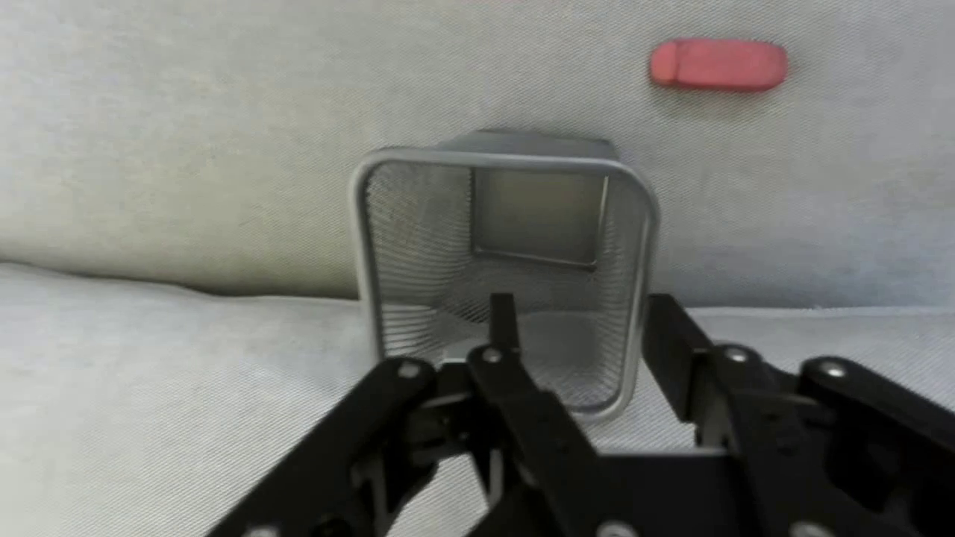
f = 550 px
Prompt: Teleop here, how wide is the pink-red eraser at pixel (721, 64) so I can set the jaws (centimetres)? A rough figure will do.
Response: 2 centimetres, roughly.

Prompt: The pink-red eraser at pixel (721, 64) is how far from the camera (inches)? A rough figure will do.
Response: Somewhere near 10 inches.

